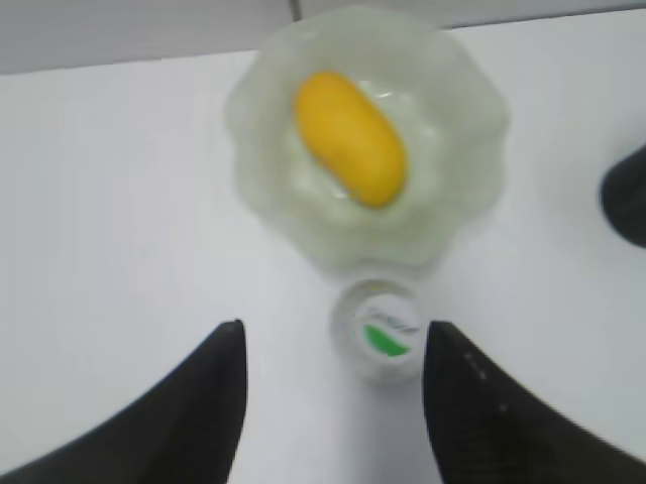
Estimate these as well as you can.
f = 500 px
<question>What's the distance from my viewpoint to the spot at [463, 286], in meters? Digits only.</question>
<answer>0.395</answer>
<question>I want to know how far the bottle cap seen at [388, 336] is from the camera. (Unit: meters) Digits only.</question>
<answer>0.388</answer>
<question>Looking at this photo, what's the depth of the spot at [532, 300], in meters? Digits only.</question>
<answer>0.392</answer>
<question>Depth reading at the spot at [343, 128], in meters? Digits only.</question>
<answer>0.371</answer>
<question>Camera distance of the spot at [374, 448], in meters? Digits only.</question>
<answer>0.370</answer>
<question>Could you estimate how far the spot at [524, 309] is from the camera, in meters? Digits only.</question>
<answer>0.390</answer>
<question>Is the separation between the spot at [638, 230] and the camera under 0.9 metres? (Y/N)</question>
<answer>Y.</answer>
